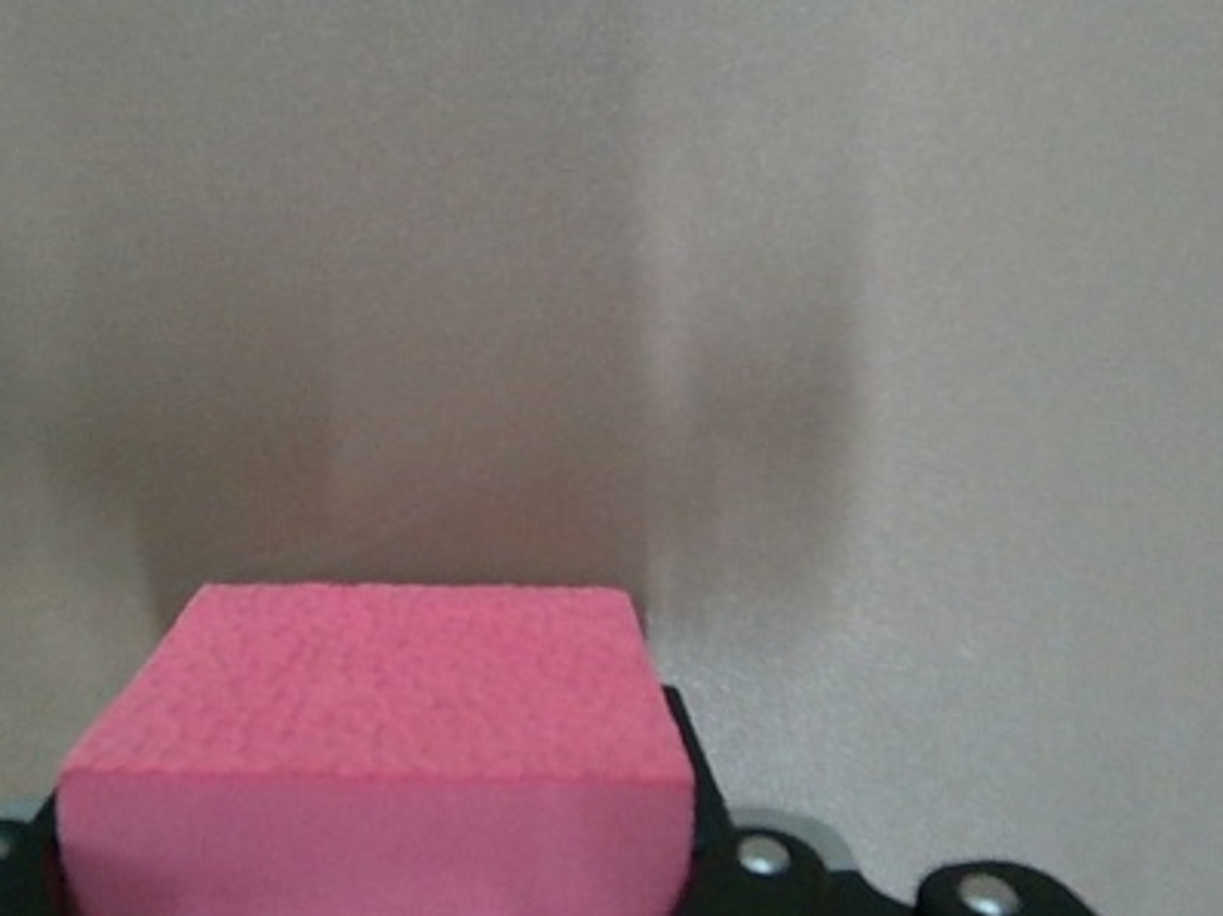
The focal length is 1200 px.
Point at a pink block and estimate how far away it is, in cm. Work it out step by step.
Pixel: (379, 819)
Endpoints: (59, 820), (689, 820)
Span in the image = 689 - 59 = 630 px
Physical span: about 5.9 cm
Depth = focal length * physical span / span in the image = 1200 * 5.9 / 630 = 11.2 cm
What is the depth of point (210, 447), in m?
0.171
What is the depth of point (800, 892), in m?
0.109
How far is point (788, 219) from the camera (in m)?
0.163
